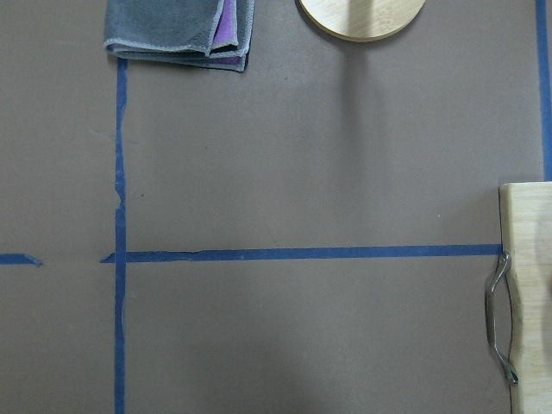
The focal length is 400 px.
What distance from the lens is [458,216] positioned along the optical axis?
0.372 metres

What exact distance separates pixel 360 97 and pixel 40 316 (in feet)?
1.191

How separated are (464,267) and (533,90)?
7.11 inches

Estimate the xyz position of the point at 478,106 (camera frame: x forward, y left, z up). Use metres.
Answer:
(0.377, -0.190, 0.094)

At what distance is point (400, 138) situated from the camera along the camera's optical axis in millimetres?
376

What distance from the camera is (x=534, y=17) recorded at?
1.248ft

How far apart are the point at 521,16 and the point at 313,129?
0.228 meters

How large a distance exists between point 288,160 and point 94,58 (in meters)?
0.210

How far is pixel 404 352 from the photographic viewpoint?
0.367m

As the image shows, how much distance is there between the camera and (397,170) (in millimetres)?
375

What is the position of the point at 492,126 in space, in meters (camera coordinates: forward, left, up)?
(0.376, -0.204, 0.075)

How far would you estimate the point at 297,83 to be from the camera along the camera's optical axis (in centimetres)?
37.9

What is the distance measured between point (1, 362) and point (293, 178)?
1.056 feet

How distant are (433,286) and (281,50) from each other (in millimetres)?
264

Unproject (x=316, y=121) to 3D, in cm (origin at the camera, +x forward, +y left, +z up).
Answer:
(37.7, -3.8, 8.0)

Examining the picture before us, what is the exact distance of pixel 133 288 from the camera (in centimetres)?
37.1

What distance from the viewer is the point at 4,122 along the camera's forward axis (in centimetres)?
37.8

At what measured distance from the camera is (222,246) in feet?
1.221
